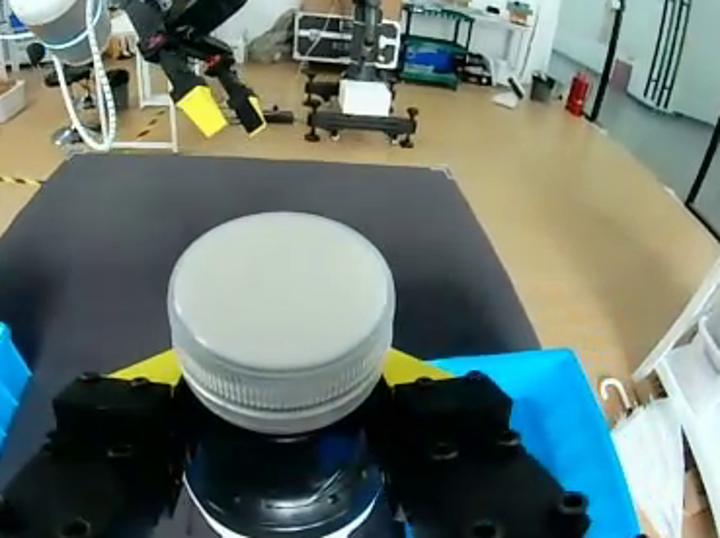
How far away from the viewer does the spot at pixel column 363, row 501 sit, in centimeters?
It's about 10.6 centimeters away.

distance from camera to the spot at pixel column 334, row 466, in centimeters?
Roughly 9.4 centimeters from the viewpoint.

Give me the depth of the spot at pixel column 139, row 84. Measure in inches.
The spot at pixel column 139, row 84 sits about 90.4 inches away.

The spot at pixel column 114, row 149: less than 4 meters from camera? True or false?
True

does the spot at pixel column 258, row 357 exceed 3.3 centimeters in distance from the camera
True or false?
True

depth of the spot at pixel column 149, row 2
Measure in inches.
It's 11.3 inches away.

